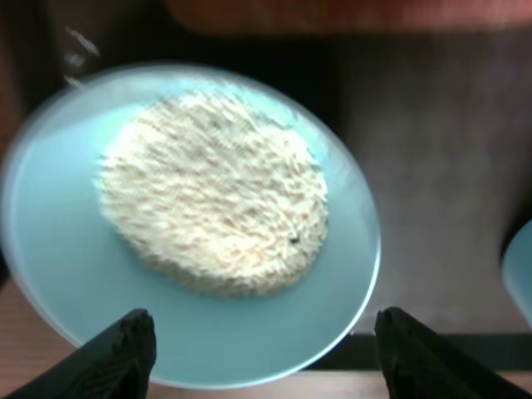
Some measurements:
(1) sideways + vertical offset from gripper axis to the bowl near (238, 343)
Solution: left by 0.9 cm; down by 4.8 cm
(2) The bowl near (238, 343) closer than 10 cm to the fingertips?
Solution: yes
